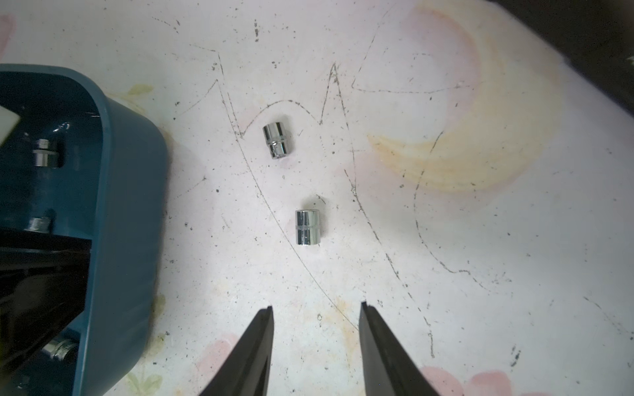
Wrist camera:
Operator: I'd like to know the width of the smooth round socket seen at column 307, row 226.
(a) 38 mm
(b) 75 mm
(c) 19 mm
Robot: (c)
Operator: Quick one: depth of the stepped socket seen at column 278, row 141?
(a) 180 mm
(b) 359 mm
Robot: (a)
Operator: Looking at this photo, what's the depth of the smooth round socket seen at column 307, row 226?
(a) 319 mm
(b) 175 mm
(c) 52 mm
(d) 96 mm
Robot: (b)
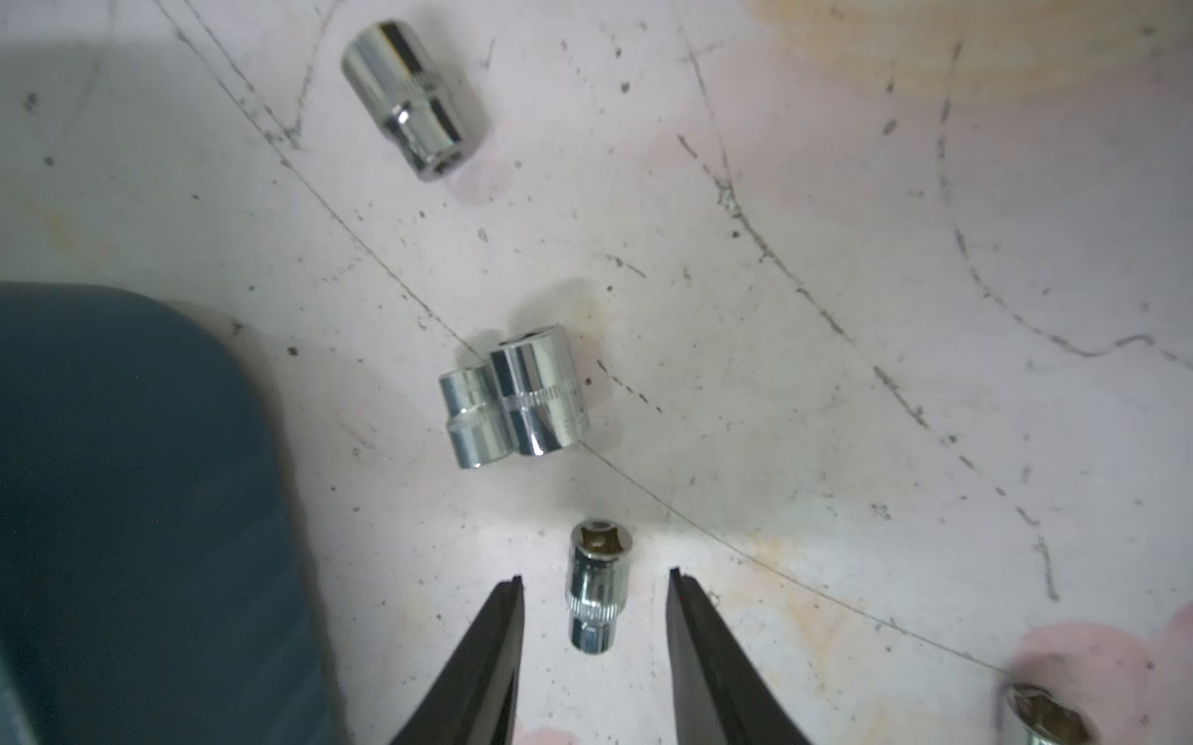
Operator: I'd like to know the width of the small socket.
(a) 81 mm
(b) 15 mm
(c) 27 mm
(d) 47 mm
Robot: (b)
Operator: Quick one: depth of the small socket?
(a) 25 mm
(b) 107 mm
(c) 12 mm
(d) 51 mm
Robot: (b)
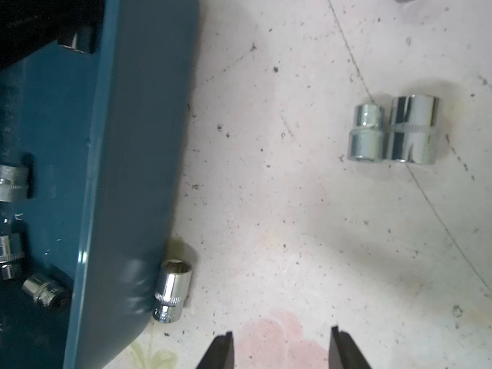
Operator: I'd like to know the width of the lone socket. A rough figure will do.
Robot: 18 mm.
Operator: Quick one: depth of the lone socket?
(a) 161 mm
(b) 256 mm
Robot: (a)
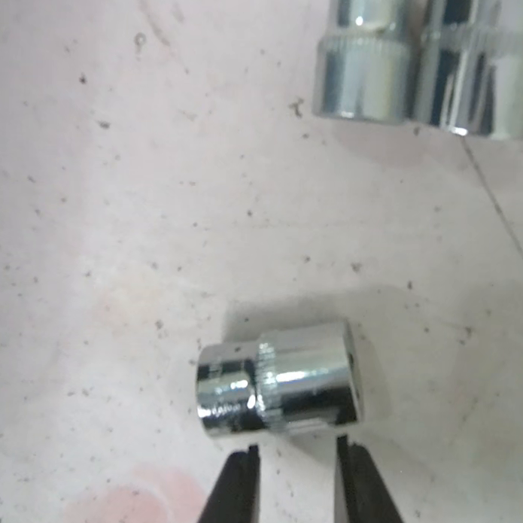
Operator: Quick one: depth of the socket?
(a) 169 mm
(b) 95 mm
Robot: (b)
